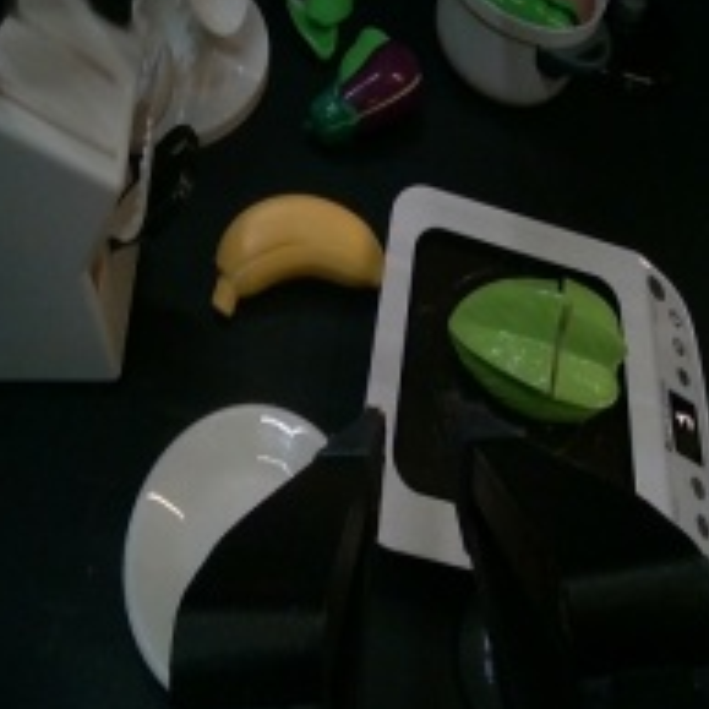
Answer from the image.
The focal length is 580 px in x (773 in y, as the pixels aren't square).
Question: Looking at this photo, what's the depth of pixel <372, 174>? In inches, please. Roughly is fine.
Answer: The camera is 13 in from pixel <372, 174>.

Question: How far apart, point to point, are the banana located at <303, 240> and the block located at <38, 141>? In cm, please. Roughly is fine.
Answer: I get 13 cm.

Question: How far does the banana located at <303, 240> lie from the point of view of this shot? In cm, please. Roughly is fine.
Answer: Approximately 29 cm.

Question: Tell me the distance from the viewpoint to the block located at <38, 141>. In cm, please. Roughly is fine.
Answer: 19 cm or so.

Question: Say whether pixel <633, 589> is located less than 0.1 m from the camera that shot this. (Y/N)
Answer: Y

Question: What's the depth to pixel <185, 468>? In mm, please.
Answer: It's roughly 252 mm from the lens.

